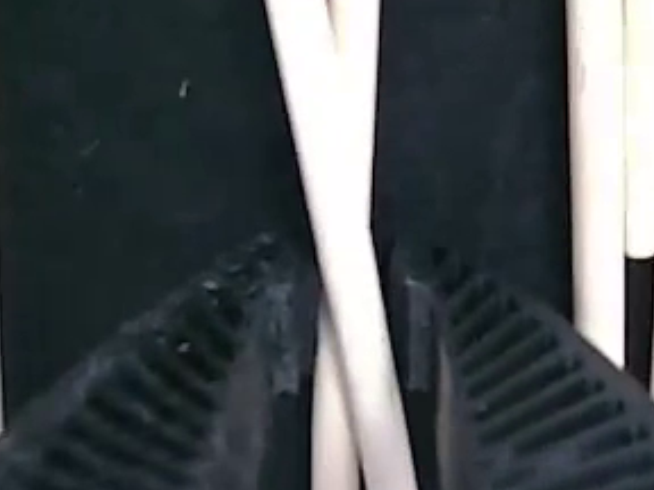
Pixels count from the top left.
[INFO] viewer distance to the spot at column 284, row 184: 4.6 in
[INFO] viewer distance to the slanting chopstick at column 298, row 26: 4.1 in
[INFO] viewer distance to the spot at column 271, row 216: 4.6 in
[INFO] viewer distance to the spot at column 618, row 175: 4.4 in
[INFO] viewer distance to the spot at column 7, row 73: 4.4 in
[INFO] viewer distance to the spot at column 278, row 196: 4.6 in
